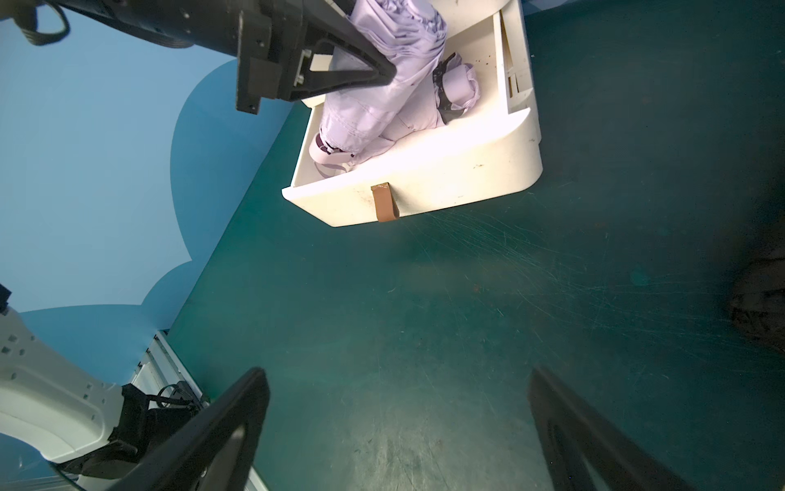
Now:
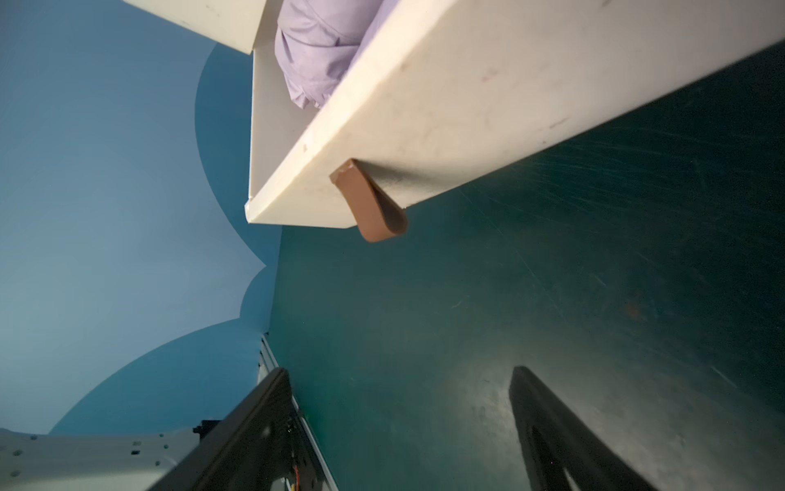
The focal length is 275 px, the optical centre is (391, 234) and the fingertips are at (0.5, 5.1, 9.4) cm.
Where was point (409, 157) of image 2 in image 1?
[408, 191]
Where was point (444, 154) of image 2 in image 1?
[421, 194]
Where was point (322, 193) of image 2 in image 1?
[357, 194]
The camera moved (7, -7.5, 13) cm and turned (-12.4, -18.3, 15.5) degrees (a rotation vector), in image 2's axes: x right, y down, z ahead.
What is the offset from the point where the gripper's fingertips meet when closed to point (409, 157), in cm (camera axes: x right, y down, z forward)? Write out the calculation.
In image 1: (408, 191)
Lens distortion: small
With the camera's turn undone = (408, 191) rotated by (12.4, 18.3, -15.5) degrees = (481, 105)
Shift in x = 481 - 409 = 72 px
Pixels from centre = 481 - 391 = 90 px
Depth = (focal length * move right - pixels from centre * move ahead) / shift = (275 * 7 - 90 * 13) / 72 = (1925 - 1170) / 72 = 755 / 72 = 10.5 cm
Right of the camera: about 0.7 cm
Down from the camera: about -2.7 cm
Offset = (right, down, depth) - fingertips = (0.7, -2.7, 10.5) - (0.5, 5.1, 9.4) = (0.2, -7.8, 1.1) cm
Is that point where the fingertips would close? no
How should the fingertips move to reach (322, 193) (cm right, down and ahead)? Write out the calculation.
In image 1: (357, 194)
Lens distortion: small
With the camera's turn undone = (357, 194) rotated by (12.4, 18.3, -15.5) degrees = (427, 129)
Shift in x = 427 - 322 = 105 px
Pixels from centre = 427 - 391 = 36 px
Depth = (focal length * move right - pixels from centre * move ahead) / shift = (275 * 7 - 36 * 13) / 105 = (1925 - 468) / 105 = 1457 / 105 = 13.9 cm
Right of the camera: about -3.5 cm
Down from the camera: about -1.9 cm
Offset = (right, down, depth) - fingertips = (-3.5, -1.9, 13.9) - (0.5, 5.1, 9.4) = (-4.0, -7.0, 4.5) cm
Is that point where the fingertips would close? no
